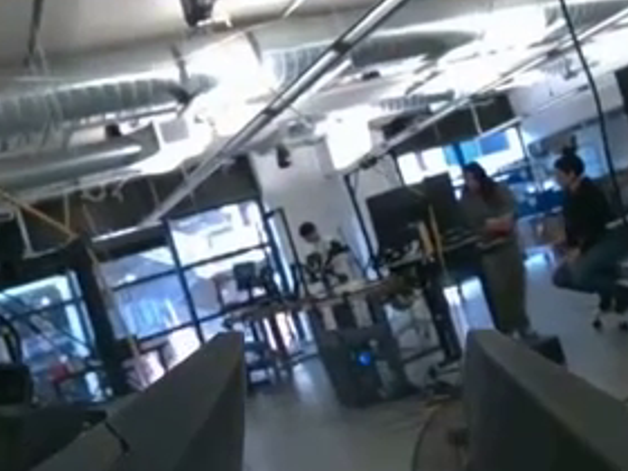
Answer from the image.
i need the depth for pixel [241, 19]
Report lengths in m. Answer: 5.11 metres
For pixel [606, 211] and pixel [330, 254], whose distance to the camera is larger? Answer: pixel [330, 254]
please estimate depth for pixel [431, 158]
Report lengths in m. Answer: 5.78 metres
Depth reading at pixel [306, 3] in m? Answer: 5.17 metres
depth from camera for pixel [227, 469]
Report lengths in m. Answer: 0.09 metres
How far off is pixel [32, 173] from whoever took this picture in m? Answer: 5.07 metres
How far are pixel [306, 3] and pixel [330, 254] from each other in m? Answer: 1.87 metres
